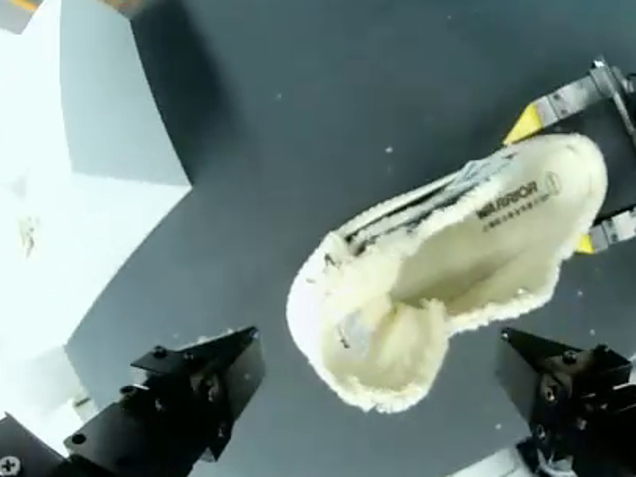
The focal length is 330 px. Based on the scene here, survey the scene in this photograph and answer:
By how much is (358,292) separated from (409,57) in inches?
7.73

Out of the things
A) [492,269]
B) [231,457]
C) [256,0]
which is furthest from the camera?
[231,457]

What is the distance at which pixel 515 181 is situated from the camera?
0.20 meters

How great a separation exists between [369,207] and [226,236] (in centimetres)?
12.7

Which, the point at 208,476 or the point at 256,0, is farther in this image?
the point at 208,476

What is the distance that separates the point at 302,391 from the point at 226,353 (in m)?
0.22

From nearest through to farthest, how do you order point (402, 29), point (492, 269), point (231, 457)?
point (492, 269)
point (402, 29)
point (231, 457)

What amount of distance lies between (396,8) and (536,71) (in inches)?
5.42

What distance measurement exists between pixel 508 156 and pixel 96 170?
0.917 ft

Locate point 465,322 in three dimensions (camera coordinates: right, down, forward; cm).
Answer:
(8.2, 4.9, 17.2)

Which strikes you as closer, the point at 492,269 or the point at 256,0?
the point at 492,269

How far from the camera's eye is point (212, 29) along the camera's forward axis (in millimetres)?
283

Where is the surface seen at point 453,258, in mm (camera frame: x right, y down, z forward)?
(96, 15, 225)

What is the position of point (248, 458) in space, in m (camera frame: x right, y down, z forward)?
(-0.087, 0.242, 0.304)

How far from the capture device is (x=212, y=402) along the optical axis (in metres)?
0.08

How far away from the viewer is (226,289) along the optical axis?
29.0 centimetres

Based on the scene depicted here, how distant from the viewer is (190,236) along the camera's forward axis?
29.6 centimetres

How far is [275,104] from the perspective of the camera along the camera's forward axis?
0.27 metres

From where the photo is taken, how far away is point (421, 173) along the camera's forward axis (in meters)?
0.24

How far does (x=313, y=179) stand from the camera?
0.872ft

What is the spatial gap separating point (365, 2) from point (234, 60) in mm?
133

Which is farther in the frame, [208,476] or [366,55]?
[208,476]

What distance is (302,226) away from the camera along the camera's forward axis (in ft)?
0.89
